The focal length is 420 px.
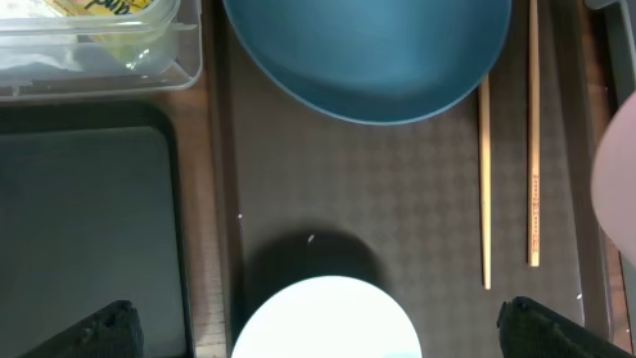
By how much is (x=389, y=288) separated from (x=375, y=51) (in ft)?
0.586

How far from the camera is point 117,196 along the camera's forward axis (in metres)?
0.277

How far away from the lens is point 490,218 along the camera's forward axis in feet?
1.076

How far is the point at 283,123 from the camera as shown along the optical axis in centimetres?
30.2

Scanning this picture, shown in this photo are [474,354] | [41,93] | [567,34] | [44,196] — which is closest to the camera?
[41,93]

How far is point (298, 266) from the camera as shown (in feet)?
0.976

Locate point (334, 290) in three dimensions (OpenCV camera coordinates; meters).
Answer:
(0.011, 0.073, 0.273)

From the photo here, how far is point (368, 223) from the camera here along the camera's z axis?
0.310 meters

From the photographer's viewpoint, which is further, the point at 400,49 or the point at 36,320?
the point at 400,49

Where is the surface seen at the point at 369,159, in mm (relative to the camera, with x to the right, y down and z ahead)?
(38, -14, 314)

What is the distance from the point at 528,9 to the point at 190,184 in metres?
0.309

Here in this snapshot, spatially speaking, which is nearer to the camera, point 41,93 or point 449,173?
point 41,93

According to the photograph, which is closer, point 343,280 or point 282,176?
point 343,280

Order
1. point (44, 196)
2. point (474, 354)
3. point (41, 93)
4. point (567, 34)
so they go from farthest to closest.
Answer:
point (567, 34) > point (474, 354) > point (44, 196) > point (41, 93)

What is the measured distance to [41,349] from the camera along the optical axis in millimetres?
70

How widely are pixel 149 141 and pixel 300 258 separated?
131 mm

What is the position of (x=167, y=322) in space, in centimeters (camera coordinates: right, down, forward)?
(-10.0, 9.6, 27.8)

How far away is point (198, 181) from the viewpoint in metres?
0.287

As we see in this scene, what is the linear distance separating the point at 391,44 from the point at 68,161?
24.4cm

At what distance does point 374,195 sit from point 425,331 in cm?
10.9

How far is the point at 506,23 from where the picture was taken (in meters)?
0.285

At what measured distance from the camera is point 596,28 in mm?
360

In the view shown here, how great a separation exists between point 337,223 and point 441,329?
0.114m
